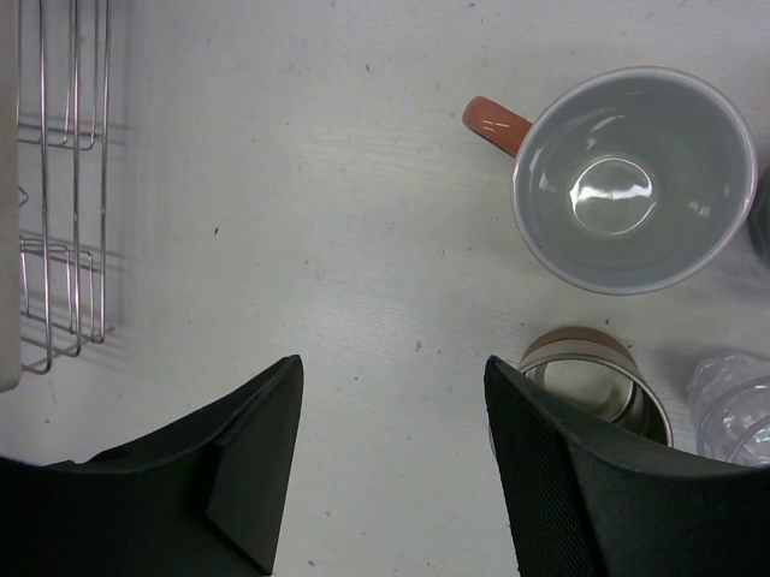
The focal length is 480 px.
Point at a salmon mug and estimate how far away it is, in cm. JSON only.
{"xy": [634, 171], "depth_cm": 25.8}
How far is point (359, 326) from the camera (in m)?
0.34
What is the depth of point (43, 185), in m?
0.38
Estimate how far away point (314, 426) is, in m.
0.36
